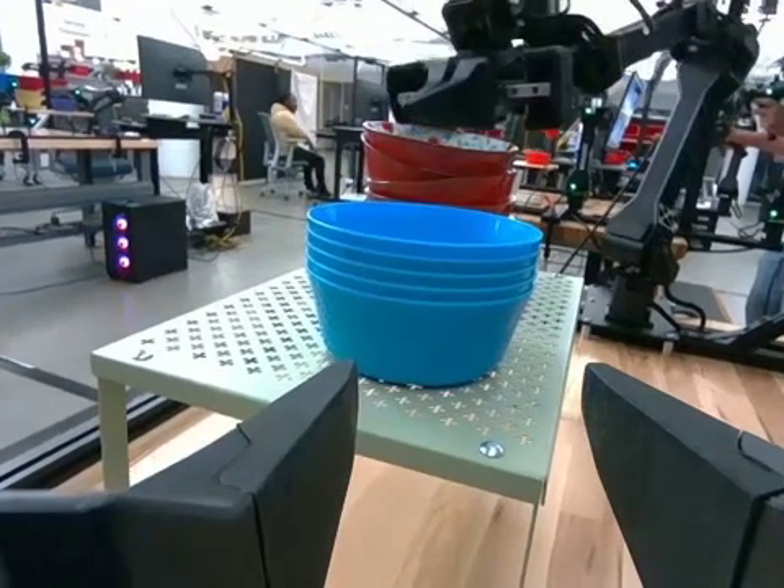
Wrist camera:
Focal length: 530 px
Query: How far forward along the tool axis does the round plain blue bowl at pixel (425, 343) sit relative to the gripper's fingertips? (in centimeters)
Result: About 12.3 cm
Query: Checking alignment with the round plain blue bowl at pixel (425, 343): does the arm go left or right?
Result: Left
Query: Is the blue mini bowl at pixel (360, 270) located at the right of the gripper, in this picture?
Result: Nope
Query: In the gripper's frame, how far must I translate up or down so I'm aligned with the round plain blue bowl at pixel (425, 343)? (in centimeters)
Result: 4.6 cm down
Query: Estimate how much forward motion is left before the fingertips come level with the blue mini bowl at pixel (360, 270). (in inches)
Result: About 4.7 in
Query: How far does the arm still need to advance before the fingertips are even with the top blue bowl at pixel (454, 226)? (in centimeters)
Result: About 21.0 cm
